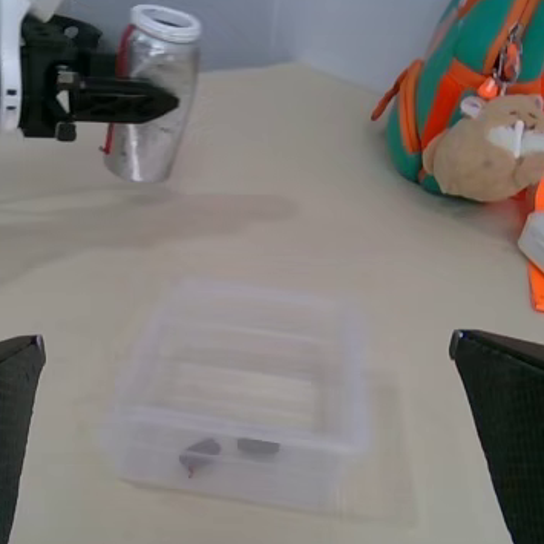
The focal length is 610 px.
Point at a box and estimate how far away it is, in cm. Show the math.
Position in the image: (241, 402)
Endpoints: (126, 373), (366, 413)
Size in the image = √((366 − 126)² + (413 − 373)²) = 243 px
Physical size ≈ 11.2 cm
Depth = focal length × physical size ÷ size in the image = 610 × 11.2 ÷ 243 = 28.1 cm
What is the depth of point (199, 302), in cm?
36.0
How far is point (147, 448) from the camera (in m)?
0.26
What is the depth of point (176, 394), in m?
0.30
